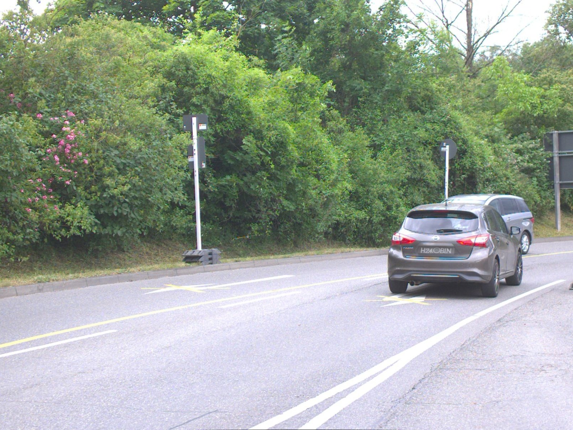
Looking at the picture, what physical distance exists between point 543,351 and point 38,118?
11.9 meters

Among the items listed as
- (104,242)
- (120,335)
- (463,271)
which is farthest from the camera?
(104,242)

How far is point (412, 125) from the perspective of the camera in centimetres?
3624

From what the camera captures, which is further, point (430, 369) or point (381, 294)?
point (381, 294)

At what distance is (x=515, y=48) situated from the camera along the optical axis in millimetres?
46772

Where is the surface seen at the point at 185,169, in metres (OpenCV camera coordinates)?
(-2.04, -0.91, 24.76)

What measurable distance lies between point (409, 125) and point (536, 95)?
384 inches

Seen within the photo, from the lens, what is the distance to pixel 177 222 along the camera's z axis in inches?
1063

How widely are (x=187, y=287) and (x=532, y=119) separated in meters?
27.2

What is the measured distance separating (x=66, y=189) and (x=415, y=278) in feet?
27.9

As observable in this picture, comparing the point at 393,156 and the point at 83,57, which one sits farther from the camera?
the point at 393,156

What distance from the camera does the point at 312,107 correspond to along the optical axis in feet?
101

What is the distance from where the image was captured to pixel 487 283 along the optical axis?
19.1 meters

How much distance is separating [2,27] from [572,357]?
1622 cm

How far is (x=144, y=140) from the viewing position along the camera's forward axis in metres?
23.4

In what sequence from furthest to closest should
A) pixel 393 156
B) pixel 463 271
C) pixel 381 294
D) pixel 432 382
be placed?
pixel 393 156 > pixel 381 294 > pixel 463 271 > pixel 432 382

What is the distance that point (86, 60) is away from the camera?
24466 mm

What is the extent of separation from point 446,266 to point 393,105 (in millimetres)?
17836

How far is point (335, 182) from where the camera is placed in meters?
31.5

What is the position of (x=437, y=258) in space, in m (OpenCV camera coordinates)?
(2.37, 0.67, 19.29)

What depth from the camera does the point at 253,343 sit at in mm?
13756

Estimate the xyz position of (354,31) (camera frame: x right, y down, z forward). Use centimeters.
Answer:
(203, -544, 3654)
